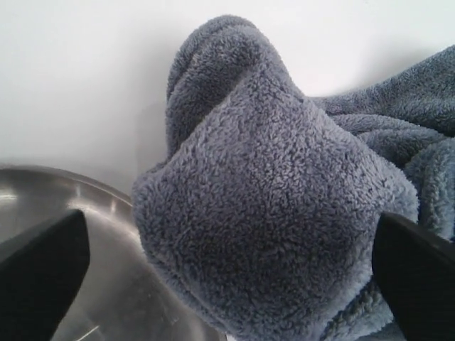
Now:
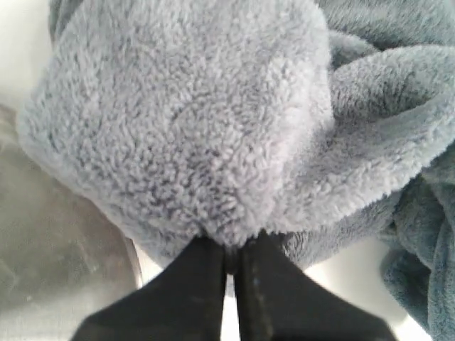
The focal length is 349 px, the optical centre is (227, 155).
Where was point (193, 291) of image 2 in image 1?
on the gripper
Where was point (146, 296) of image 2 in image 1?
on the gripper
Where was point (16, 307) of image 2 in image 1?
out of view
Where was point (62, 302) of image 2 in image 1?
out of view
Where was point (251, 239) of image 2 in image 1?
on the gripper
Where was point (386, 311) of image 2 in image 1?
out of view
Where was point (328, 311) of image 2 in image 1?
on the gripper
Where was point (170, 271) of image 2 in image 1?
on the gripper
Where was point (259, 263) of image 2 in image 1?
on the gripper
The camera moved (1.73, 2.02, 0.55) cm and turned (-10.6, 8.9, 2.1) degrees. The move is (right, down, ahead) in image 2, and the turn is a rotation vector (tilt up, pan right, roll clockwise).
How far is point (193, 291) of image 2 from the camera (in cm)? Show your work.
Same point in image 1: it moves with the camera, so can't triangulate
Estimated depth ≈ 6.7 cm
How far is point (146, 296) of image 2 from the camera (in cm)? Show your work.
Same point in image 1: it moves with the camera, so can't triangulate
Estimated depth ≈ 6.5 cm
